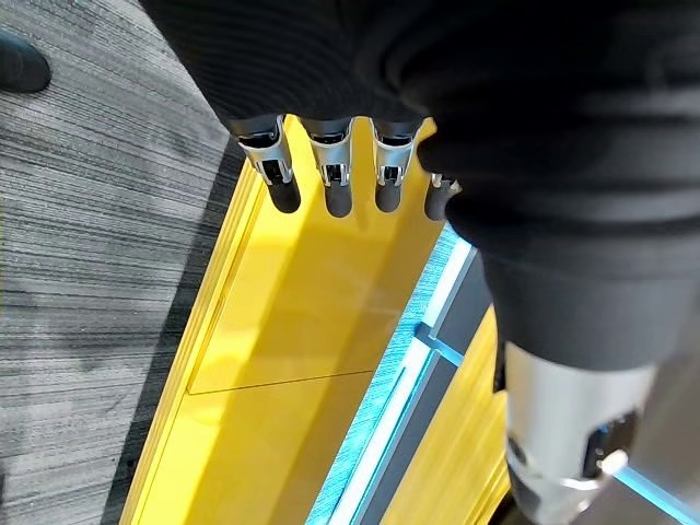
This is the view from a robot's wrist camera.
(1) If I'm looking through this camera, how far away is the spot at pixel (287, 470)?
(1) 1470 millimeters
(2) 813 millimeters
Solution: 2
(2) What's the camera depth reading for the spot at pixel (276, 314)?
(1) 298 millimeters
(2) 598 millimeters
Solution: 2
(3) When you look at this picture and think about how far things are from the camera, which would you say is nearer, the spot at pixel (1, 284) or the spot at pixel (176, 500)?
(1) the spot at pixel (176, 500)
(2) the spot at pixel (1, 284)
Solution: 2
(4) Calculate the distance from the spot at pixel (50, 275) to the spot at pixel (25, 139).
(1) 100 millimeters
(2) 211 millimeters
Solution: 2
